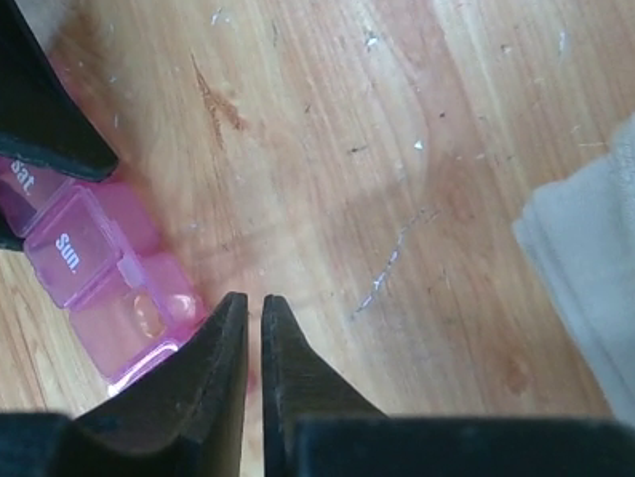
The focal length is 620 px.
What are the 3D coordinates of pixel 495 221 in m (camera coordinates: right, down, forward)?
(0.044, -0.004, 0.156)

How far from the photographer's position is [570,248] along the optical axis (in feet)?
0.41

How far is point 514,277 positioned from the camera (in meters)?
0.16

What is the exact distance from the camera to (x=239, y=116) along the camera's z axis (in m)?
0.18

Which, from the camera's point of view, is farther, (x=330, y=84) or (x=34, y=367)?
(x=34, y=367)

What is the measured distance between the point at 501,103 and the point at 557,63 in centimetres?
1.5

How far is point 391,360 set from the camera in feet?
0.58

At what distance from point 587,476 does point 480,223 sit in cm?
12.9

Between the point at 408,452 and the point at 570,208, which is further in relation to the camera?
the point at 570,208

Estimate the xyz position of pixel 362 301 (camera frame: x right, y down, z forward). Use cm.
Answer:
(1.2, 1.8, 17.8)

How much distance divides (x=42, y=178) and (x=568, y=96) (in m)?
0.16

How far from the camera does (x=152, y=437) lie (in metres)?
0.07

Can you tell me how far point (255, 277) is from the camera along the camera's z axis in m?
0.19

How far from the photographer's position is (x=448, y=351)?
0.553ft

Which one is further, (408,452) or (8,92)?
(8,92)

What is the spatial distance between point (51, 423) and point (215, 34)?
6.41 inches

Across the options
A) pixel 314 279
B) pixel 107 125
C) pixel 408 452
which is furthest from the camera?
pixel 107 125

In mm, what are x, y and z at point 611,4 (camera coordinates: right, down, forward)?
(63, -50, 136)

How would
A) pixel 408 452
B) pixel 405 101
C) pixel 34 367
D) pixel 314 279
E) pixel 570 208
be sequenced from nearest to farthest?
pixel 408 452 → pixel 570 208 → pixel 405 101 → pixel 314 279 → pixel 34 367

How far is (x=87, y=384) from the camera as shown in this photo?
0.24 metres

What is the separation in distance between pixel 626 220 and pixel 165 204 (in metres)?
0.14

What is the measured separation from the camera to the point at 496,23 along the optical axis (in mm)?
147

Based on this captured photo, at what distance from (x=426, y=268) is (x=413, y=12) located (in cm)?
6.5
